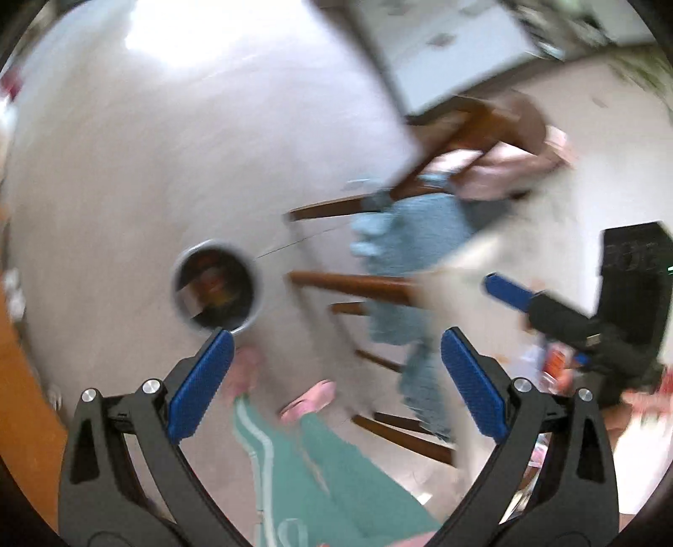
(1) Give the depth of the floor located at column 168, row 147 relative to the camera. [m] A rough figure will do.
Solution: Depth: 0.70 m.
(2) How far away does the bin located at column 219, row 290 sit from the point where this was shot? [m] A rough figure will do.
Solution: Depth: 0.70 m.
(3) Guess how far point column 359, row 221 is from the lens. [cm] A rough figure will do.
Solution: Point column 359, row 221 sits about 63 cm away.
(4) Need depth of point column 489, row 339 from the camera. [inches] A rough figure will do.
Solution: Its depth is about 13 in.
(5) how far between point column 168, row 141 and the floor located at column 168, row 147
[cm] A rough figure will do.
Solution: Around 3 cm.
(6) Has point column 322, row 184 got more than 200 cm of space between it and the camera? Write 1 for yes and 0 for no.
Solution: 0
